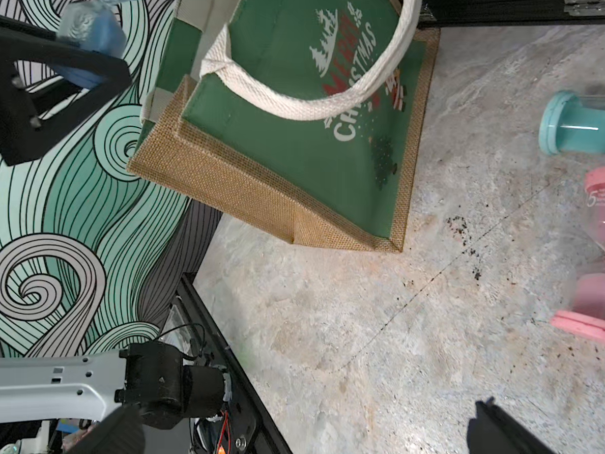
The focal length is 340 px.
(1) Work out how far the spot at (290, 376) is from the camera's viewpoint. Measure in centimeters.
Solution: 41.8 cm
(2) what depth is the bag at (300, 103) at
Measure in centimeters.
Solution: 22.1 cm
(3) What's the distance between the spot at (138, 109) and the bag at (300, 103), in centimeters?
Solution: 50.3 cm
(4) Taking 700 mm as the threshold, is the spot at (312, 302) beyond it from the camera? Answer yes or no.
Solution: no
